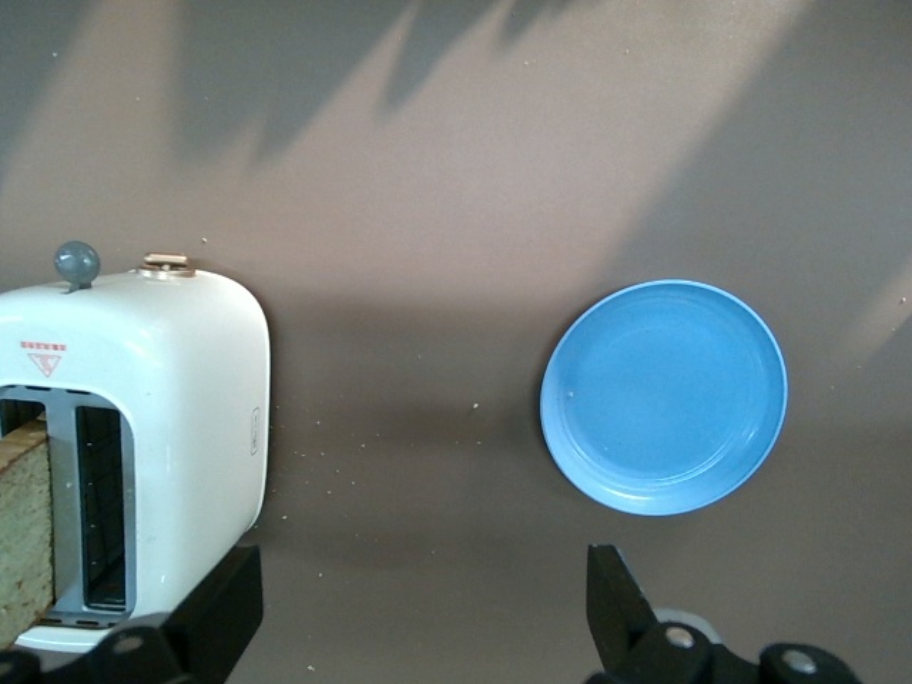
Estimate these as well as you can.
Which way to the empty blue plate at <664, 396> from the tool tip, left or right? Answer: right
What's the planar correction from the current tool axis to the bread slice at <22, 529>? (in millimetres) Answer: 225 left and 46 down
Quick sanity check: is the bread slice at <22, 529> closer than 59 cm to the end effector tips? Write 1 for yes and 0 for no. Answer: 1
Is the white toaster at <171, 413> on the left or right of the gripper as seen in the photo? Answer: left
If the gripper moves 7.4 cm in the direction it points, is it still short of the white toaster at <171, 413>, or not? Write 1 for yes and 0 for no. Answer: 1
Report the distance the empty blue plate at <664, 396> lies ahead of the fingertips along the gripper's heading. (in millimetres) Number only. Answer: 301
